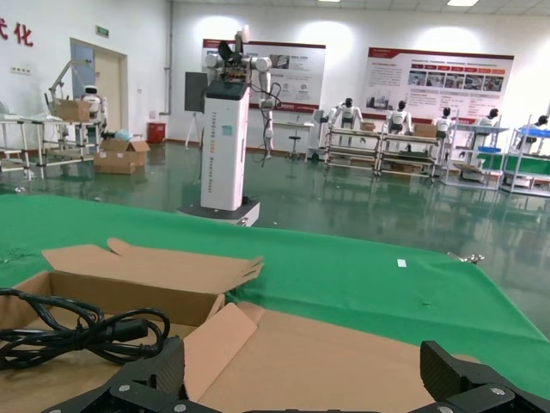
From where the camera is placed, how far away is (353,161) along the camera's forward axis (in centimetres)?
639.3

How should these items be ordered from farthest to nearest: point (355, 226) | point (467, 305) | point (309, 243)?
point (355, 226)
point (309, 243)
point (467, 305)

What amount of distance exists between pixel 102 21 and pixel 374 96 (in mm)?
4985

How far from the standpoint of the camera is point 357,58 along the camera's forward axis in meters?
6.352

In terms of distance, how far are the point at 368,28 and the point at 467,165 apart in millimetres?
3082

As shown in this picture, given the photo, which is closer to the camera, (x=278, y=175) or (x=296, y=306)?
(x=296, y=306)

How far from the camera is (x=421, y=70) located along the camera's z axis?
6185 millimetres

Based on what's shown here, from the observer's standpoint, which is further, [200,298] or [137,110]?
[137,110]

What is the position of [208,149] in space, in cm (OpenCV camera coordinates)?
(-51.3, -44.4, 252.8)

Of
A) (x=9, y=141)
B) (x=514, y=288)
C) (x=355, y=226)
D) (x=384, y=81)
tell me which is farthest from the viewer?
(x=384, y=81)

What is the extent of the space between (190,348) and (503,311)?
1.656 feet

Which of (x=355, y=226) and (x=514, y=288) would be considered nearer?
(x=514, y=288)

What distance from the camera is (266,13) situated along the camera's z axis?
6441 millimetres

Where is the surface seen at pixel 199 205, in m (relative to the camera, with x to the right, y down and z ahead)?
(-0.623, -0.027, 2.729)

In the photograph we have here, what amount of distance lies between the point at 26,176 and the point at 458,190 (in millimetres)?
6180

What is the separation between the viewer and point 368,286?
591 millimetres

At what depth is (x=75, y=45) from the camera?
17.338ft

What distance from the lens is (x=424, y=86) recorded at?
6.253m

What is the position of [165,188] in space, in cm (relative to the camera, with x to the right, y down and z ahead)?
(-138.9, -24.5, 419.6)

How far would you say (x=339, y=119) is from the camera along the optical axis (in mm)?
6347

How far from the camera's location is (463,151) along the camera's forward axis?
5.950 m

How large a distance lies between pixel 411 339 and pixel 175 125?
747.7cm

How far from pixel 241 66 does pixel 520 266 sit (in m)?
2.807
